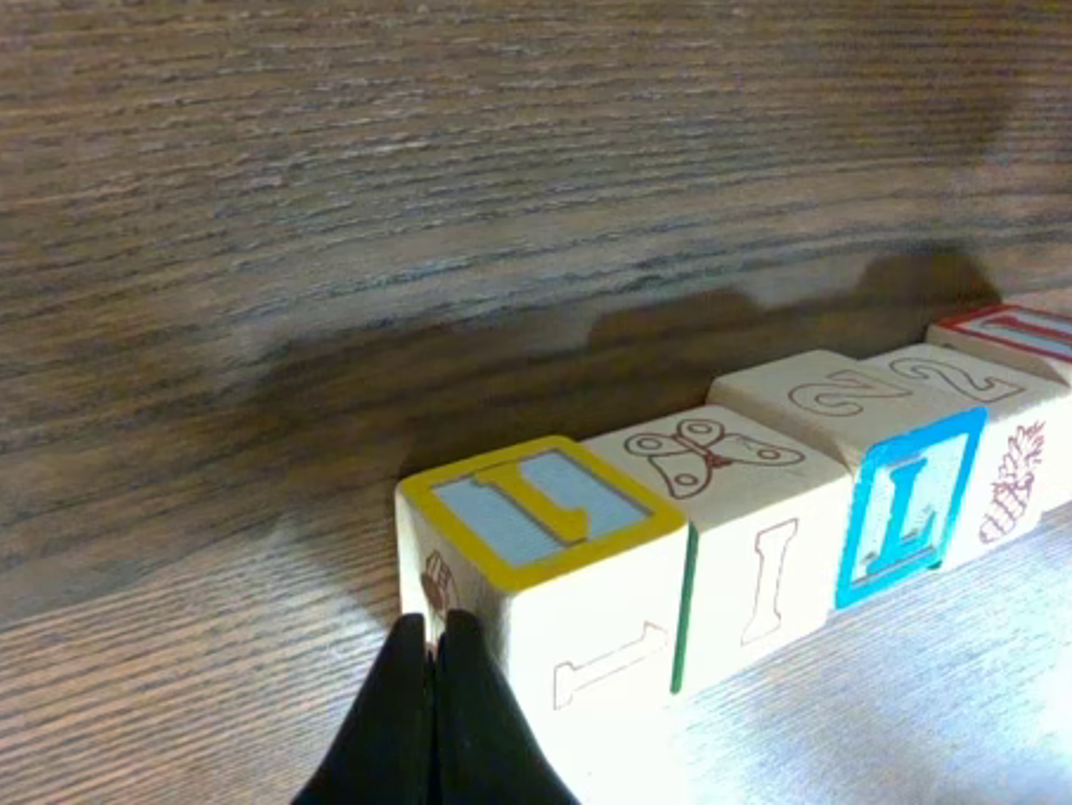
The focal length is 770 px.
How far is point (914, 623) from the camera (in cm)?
20.6
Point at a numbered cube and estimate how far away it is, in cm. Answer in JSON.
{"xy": [900, 434], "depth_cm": 11.8}
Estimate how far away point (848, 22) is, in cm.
12.3
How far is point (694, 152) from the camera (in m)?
0.117
